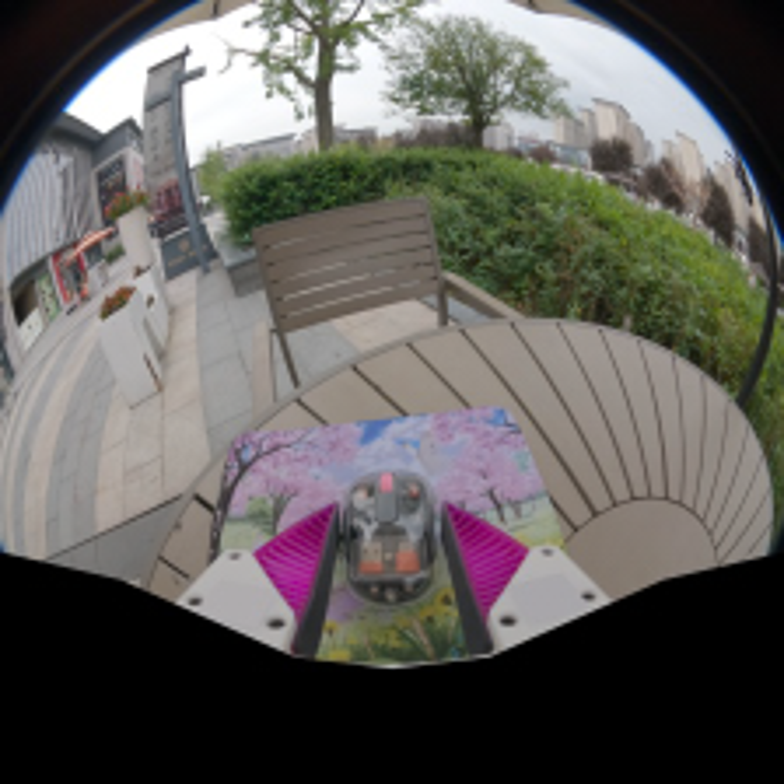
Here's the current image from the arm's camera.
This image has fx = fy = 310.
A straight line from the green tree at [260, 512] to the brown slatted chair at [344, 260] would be 0.708 m long.
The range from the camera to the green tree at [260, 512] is 0.215 m.
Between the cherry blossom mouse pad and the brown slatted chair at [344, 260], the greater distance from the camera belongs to the brown slatted chair.
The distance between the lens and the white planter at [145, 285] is 1.862 m.
